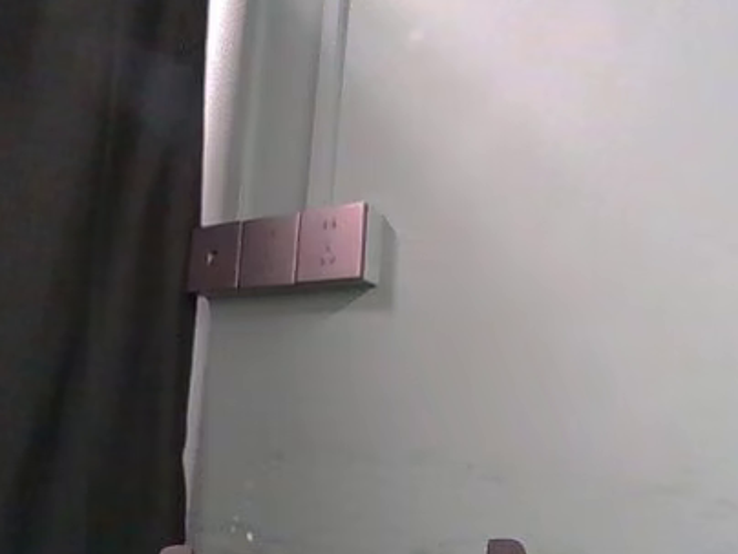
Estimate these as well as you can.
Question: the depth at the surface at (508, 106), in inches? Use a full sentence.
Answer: The camera sees the surface at (508, 106) at a depth of 30.2 in.

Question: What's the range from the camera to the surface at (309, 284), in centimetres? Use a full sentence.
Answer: From the viewpoint of this photo, the surface at (309, 284) is 81.6 cm away.

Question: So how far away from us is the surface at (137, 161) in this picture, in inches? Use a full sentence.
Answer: Relative to the camera, the surface at (137, 161) sits at a depth of 35.3 in.

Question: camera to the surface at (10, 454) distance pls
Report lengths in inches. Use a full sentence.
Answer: The distance between the lens and the surface at (10, 454) is 29.8 in.

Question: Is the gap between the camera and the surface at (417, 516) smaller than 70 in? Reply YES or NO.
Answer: YES

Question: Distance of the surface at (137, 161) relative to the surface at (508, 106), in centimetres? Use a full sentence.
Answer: In the real scene, the surface at (508, 106) and the surface at (137, 161) are separated by 45.7 cm, point to point.

